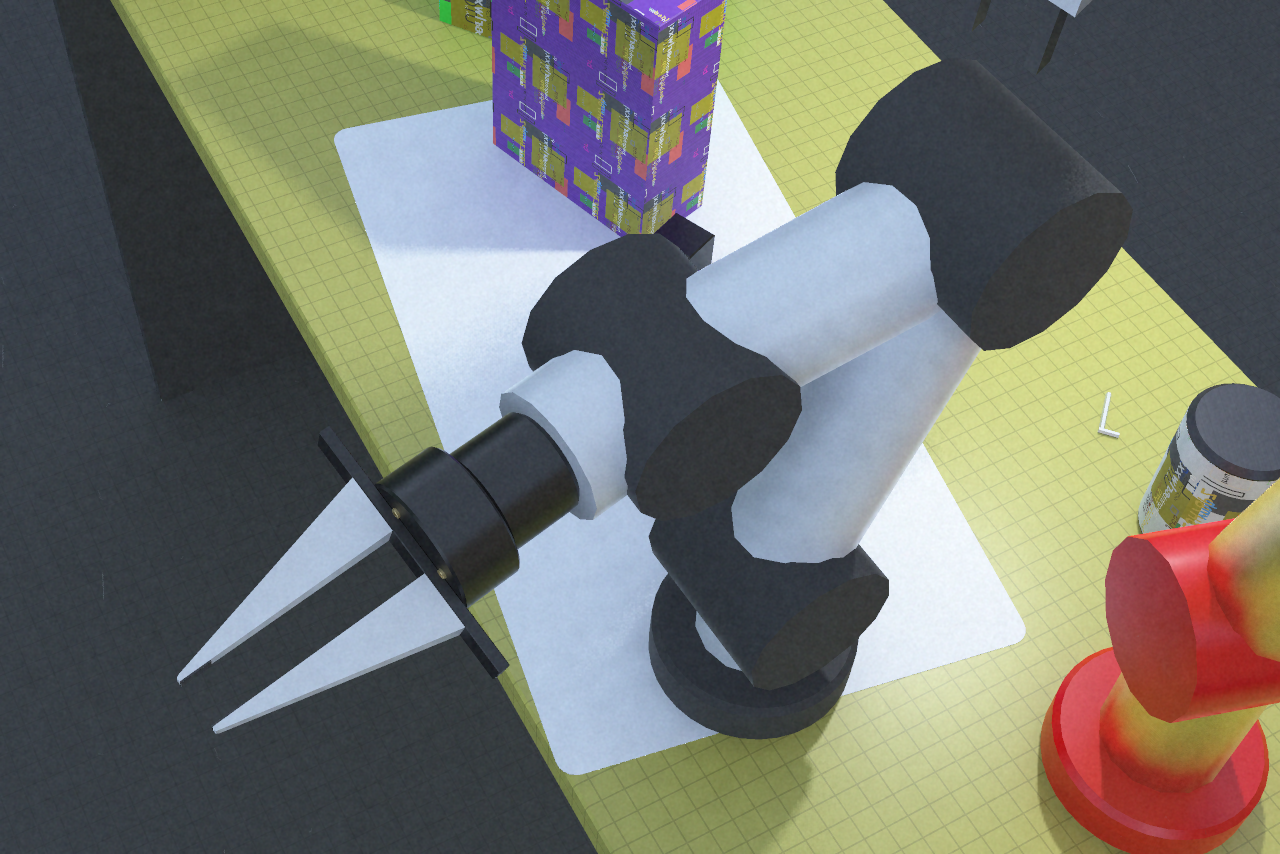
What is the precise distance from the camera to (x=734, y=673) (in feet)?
3.24

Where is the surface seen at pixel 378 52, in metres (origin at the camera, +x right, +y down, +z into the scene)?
(-0.207, -0.297, 1.351)

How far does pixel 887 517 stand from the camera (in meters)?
1.10

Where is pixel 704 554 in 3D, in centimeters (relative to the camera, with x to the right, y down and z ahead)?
(3.5, 7.0, 93.4)

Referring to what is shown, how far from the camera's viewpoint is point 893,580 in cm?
107.6

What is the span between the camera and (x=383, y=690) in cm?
189.9

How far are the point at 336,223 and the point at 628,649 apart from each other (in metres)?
0.41

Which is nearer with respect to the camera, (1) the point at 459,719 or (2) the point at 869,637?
(2) the point at 869,637

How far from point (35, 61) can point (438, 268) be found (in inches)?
60.38

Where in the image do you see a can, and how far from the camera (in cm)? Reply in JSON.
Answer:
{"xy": [1215, 459], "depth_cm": 101.3}

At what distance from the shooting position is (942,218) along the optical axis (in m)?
0.76

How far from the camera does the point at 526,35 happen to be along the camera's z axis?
1.18m

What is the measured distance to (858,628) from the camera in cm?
96.6

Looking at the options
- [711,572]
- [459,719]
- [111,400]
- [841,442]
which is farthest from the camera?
[111,400]

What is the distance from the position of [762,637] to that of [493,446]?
21.7 centimetres

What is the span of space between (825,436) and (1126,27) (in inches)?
80.52

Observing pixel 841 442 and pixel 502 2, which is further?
pixel 502 2

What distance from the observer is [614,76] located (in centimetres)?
113.6
